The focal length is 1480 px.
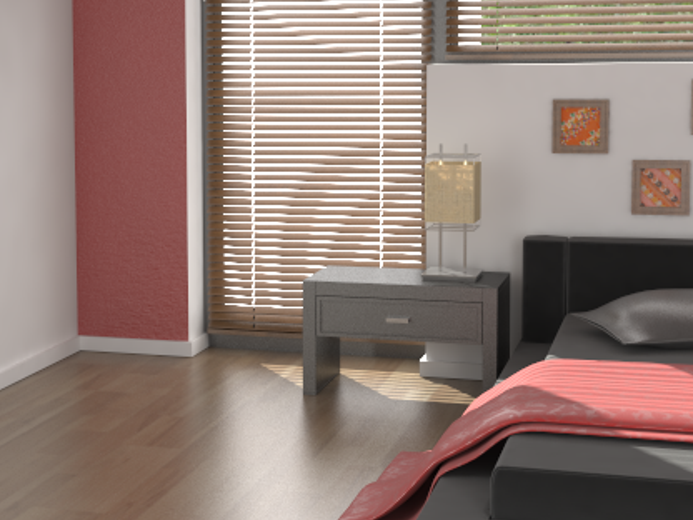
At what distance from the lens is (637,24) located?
5810mm

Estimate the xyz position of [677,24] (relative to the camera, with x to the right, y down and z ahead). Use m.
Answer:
(1.24, -0.90, 5.74)

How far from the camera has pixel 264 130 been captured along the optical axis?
20.3 ft

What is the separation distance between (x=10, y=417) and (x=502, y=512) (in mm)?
2207

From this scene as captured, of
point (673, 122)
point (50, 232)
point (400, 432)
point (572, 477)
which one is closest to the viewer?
point (572, 477)

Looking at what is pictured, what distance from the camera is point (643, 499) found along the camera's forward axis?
338 centimetres

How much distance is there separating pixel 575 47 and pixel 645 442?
248 cm

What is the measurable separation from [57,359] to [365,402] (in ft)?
4.56

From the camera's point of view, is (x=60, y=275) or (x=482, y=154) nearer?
(x=482, y=154)

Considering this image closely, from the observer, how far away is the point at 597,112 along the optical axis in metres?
5.55

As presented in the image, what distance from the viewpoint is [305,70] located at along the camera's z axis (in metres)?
6.04

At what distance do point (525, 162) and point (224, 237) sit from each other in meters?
1.34

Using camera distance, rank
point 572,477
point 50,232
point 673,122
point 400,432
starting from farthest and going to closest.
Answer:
1. point 50,232
2. point 673,122
3. point 400,432
4. point 572,477

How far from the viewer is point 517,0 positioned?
5.84 m

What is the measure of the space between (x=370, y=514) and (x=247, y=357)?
2279mm

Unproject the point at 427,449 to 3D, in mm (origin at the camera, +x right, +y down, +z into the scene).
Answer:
(249, 594, 4766)

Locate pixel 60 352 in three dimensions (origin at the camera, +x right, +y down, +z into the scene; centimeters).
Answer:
(-117, 38, 602)

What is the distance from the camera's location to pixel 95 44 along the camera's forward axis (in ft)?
19.8

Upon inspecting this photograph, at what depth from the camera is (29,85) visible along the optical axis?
5659 millimetres

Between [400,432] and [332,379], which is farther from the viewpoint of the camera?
[332,379]

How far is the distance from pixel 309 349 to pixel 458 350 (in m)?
0.66

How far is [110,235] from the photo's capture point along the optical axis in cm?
614
